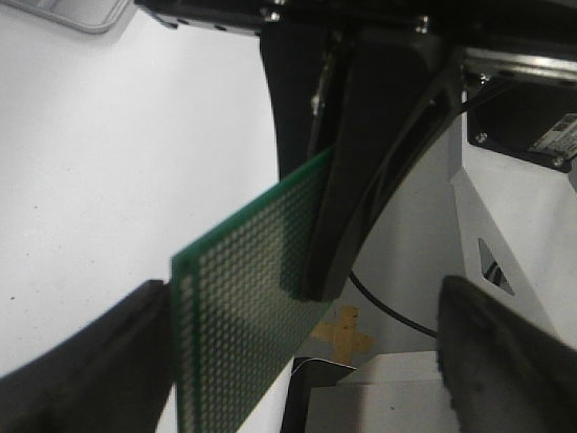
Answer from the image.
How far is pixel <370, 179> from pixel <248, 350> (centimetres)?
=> I get 5.2cm.
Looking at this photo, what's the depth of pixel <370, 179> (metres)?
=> Looks like 0.130m.
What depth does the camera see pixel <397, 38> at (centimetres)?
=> About 12.1cm from the camera.
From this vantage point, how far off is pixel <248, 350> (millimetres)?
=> The camera is 126mm from pixel <248, 350>.
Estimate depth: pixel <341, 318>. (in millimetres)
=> 1106mm.
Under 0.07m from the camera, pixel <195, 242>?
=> no
